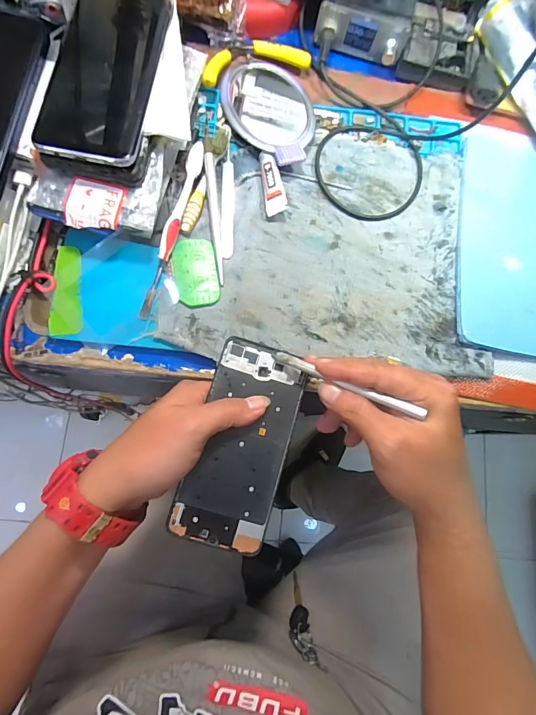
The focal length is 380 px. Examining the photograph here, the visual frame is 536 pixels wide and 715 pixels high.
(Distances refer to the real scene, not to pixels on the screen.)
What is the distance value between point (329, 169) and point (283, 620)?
529mm

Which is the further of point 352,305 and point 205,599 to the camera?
point 205,599

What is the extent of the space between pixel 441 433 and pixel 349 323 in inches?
4.73

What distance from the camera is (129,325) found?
30.6cm

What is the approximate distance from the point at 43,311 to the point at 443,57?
17.78 inches

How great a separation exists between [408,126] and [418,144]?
0.021 meters

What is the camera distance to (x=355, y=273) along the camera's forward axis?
0.338 m

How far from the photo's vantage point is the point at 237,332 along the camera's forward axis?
0.315 metres

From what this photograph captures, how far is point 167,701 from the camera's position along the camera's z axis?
0.970 feet

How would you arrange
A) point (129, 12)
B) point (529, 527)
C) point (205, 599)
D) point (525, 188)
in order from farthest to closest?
point (529, 527) → point (205, 599) → point (525, 188) → point (129, 12)

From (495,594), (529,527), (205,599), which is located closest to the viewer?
(495,594)

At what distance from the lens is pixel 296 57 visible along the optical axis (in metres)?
0.362

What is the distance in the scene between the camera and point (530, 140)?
1.238 ft

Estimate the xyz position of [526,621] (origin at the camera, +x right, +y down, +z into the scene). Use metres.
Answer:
(0.730, 0.747, 1.076)

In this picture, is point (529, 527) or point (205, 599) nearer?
point (205, 599)

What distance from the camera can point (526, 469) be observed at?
114.3cm

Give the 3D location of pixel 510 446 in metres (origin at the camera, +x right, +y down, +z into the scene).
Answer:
(0.721, 0.265, 1.134)

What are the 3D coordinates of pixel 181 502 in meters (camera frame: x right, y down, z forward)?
(-0.064, 0.107, 0.281)

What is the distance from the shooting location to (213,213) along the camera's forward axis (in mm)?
327

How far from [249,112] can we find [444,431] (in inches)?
17.28

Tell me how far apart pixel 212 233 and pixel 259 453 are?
0.188 metres

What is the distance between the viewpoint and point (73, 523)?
25.4cm
